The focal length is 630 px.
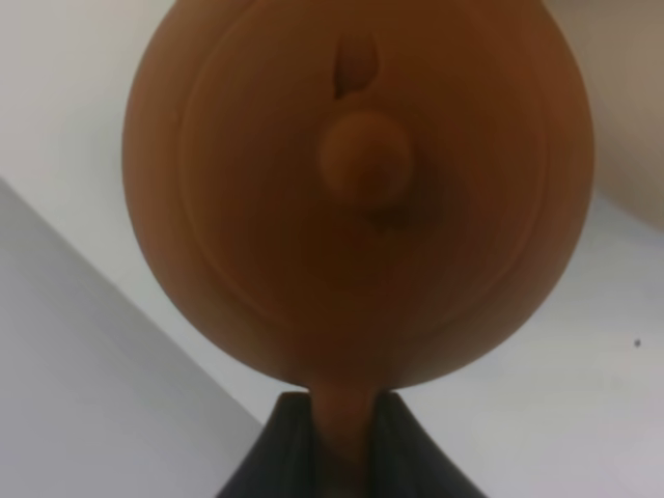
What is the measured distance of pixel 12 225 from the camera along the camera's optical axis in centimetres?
32.3

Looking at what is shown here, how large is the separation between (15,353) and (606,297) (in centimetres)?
28.0

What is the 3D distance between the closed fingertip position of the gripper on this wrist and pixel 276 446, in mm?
30

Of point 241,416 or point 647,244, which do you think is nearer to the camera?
point 647,244

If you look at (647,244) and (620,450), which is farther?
(620,450)

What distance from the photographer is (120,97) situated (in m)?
0.239

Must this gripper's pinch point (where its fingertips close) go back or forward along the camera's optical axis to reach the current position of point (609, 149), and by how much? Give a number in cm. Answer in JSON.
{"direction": "forward", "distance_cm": 5.0}

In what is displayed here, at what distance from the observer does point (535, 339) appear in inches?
9.00

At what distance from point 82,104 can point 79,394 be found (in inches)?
6.43

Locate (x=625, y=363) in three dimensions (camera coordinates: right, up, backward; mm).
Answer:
(99, -38, -218)

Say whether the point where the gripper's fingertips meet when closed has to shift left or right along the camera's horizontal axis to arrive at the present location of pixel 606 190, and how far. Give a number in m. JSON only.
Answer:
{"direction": "right", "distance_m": 0.073}

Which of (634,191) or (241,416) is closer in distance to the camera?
(634,191)

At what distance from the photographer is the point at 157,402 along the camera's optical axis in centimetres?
35.7

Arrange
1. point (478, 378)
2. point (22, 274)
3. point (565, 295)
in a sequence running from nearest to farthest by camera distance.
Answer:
point (565, 295), point (478, 378), point (22, 274)

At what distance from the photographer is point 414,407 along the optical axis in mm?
283

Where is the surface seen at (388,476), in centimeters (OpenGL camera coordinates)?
(0.8, -3.4, -9.7)

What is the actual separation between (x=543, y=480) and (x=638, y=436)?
5.6 centimetres

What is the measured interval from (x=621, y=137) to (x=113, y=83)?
17.6cm

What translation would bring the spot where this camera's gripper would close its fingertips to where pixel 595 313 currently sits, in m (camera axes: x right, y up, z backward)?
(0.082, 0.010, -0.087)

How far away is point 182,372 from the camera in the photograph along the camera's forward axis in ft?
1.158

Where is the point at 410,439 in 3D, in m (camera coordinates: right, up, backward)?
(0.011, -0.029, -0.098)

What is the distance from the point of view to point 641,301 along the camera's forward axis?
0.655 feet

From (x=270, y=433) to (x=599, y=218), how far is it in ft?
0.427

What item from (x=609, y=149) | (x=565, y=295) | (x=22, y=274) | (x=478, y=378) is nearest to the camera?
(x=609, y=149)

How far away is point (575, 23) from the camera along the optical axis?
15.8cm

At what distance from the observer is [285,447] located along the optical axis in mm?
96

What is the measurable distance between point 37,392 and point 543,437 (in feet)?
0.808
